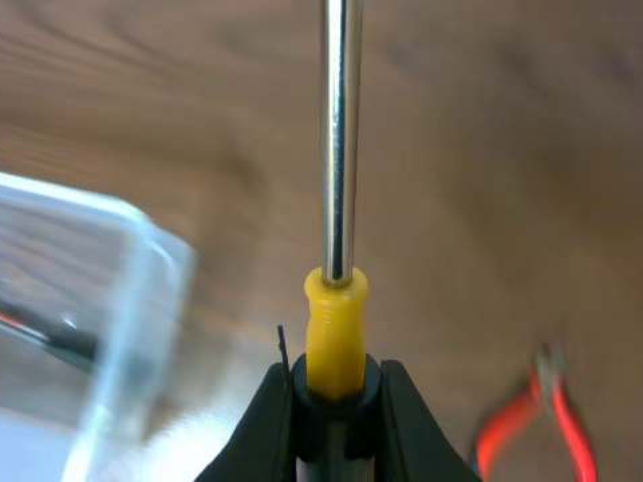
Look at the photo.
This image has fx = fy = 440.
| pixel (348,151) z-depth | 66 millimetres. |
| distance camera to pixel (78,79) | 375 millimetres. |
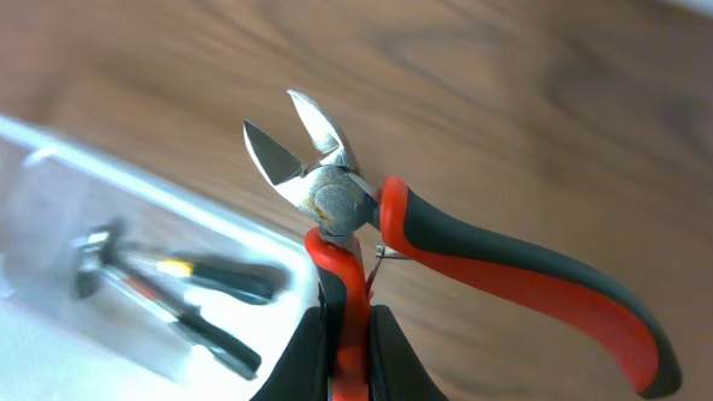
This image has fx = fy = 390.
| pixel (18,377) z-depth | 345 millimetres. |
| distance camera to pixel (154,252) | 332 millimetres. |
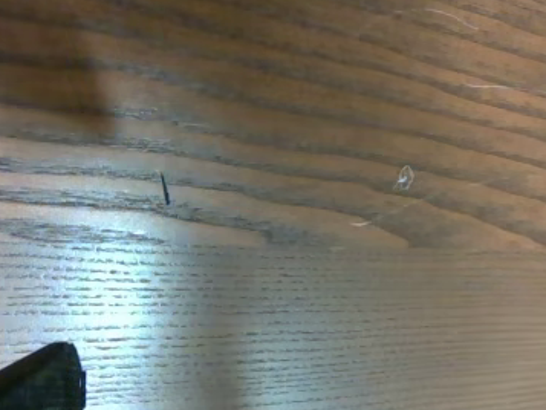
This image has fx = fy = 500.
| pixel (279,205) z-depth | 184 millimetres. |
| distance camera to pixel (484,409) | 250 millimetres. |
